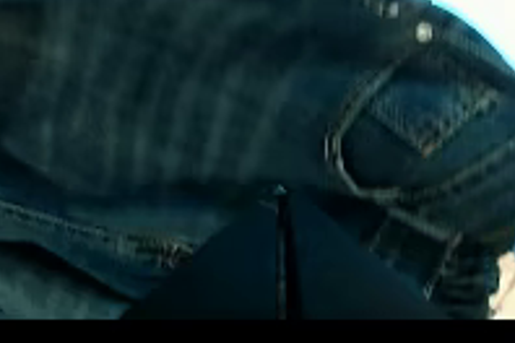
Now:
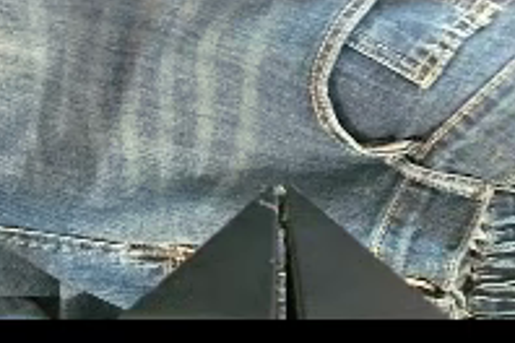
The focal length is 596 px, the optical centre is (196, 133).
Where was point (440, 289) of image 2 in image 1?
hidden
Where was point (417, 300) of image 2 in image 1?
on the gripper
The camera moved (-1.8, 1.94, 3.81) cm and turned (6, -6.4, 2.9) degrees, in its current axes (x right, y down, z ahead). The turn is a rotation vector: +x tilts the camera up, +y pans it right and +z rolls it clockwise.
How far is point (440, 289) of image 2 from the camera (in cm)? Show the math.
Same point in image 1: hidden, so can't triangulate
Depth by eye ≈ 30.8 cm
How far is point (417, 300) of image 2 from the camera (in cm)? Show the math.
Same point in image 1: it moves with the camera, so can't triangulate
Depth by eye ≈ 10.2 cm
